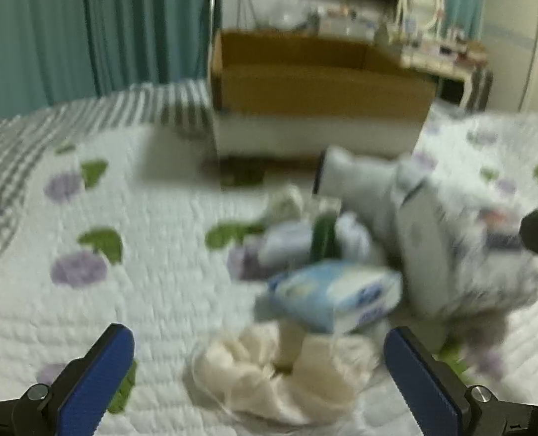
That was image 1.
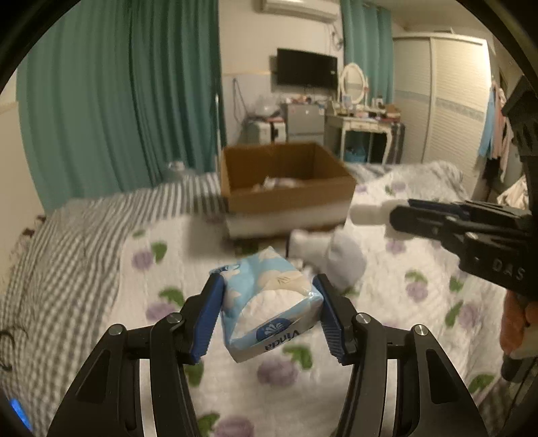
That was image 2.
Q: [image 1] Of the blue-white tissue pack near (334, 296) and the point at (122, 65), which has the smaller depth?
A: The blue-white tissue pack near (334, 296)
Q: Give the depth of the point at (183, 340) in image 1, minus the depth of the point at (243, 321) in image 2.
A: 8.1 centimeters
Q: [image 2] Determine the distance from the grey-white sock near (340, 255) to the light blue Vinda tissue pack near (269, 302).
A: 19.3 centimeters
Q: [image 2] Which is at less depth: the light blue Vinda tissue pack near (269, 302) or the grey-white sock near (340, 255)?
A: The light blue Vinda tissue pack
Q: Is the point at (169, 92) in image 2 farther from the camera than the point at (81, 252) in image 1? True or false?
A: True
